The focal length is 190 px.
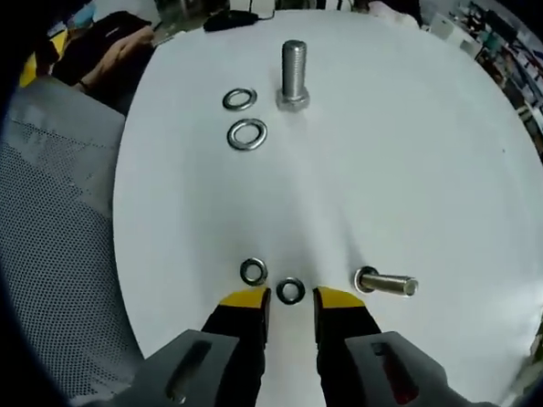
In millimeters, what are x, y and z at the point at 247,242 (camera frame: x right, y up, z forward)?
(-17, -28, 138)

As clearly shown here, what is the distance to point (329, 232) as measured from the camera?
135 mm

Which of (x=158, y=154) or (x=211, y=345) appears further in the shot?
(x=158, y=154)

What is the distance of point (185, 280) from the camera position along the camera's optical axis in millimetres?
132

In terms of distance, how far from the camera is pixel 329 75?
18.8cm

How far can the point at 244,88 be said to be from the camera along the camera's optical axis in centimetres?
18.7

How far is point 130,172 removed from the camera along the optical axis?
16.8cm

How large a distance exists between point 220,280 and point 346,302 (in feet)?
0.291

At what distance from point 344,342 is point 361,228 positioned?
93 millimetres

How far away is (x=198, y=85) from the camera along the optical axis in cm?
19.8

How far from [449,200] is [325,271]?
150 millimetres

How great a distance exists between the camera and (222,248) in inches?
5.42

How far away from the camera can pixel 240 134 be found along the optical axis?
0.166 m

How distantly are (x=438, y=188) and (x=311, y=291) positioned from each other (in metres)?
0.157

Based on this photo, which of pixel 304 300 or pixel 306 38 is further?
pixel 306 38

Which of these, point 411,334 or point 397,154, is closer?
point 411,334

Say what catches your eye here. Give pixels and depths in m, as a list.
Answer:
- large stud [293, 72]: 0.132 m
- white table [416, 150]: 0.151 m
- small washer [290, 290]: 0.125 m
- small stud [386, 283]: 0.082 m

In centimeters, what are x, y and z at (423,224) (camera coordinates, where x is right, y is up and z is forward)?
(13.2, -1.8, 12.9)
